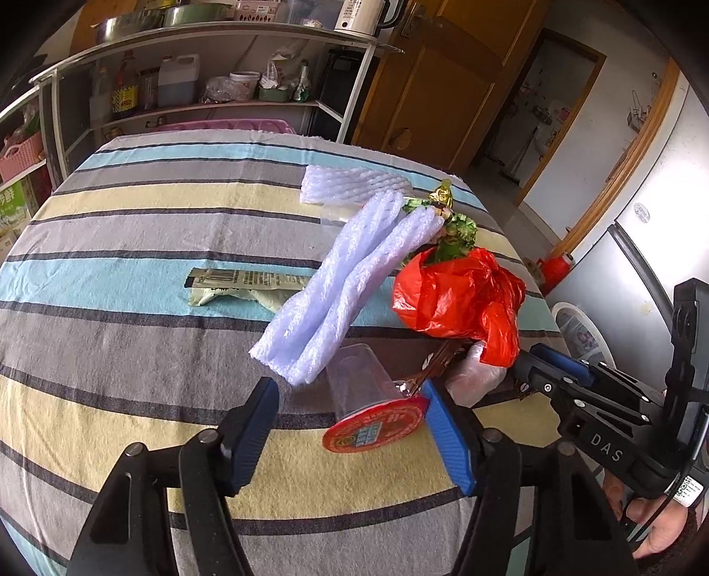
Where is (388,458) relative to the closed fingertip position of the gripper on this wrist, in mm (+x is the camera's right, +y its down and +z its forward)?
(18, 39, -10)

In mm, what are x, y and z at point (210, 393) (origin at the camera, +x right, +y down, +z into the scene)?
(-68, 40, 114)

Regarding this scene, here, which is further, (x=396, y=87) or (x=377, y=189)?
(x=396, y=87)

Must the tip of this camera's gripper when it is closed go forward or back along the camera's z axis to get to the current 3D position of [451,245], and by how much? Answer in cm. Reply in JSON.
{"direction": "forward", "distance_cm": 3.8}

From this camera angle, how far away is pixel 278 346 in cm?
11.0

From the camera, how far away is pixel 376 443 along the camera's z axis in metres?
0.113

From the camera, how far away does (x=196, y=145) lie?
245 millimetres

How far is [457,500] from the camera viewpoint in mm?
112

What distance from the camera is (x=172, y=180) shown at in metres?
0.198

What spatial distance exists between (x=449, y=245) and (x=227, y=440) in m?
0.165

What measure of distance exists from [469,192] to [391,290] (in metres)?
0.294

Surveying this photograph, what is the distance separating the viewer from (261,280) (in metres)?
0.144

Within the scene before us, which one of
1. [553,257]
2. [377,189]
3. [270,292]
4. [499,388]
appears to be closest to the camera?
[270,292]

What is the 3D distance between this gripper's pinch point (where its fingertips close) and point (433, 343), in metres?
0.069

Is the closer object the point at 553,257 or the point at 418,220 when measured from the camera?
the point at 418,220

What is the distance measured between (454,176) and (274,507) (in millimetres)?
477

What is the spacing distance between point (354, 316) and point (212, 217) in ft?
0.471

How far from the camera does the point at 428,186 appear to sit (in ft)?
1.062

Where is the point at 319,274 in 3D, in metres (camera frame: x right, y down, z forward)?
(-0.015, -0.016, 0.121)

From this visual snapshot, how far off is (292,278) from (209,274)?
0.048 metres

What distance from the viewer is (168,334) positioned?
12.2 cm

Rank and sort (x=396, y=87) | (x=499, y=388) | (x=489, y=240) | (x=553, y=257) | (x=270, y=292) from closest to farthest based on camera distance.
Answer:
(x=270, y=292) < (x=499, y=388) < (x=489, y=240) < (x=396, y=87) < (x=553, y=257)

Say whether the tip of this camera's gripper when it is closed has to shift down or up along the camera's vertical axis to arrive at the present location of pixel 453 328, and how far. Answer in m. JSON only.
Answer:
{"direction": "up", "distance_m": 0.027}

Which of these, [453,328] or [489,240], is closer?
[453,328]

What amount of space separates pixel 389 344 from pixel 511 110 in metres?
3.385

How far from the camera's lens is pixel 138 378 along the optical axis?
103mm

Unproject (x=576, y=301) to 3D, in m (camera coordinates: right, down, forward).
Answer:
(0.643, -0.026, 0.584)
